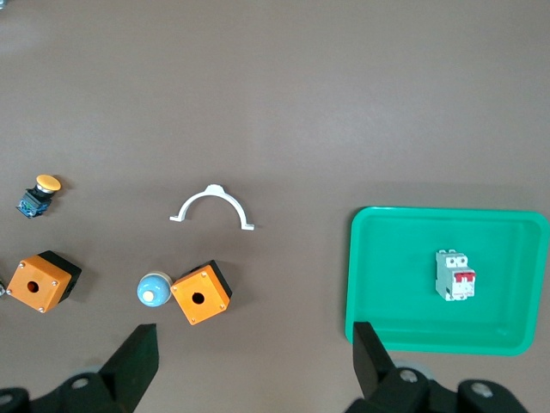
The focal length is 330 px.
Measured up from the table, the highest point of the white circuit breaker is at 2.7 inches.
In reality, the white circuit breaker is 2.6 inches wide.
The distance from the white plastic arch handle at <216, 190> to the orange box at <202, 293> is 7.1 inches.
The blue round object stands 1.6 inches high.
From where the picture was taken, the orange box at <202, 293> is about 22.3 inches away.
